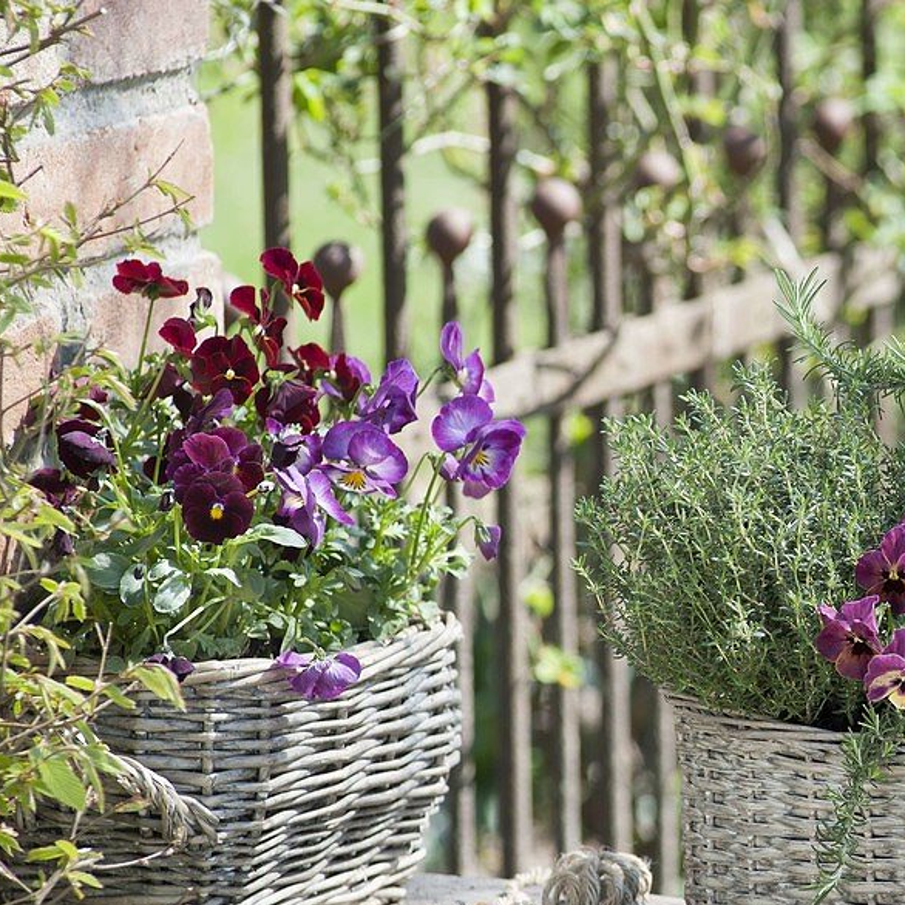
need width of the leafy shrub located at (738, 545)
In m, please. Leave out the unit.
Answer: 0.171
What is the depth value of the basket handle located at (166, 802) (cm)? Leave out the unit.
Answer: 168.6
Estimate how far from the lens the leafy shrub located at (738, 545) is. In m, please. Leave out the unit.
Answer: 1.686
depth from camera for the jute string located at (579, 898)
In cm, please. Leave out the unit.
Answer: 180.8
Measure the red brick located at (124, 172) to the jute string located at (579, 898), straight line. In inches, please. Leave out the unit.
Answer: 20.1
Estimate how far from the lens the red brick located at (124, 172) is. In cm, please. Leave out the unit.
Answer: 187.4
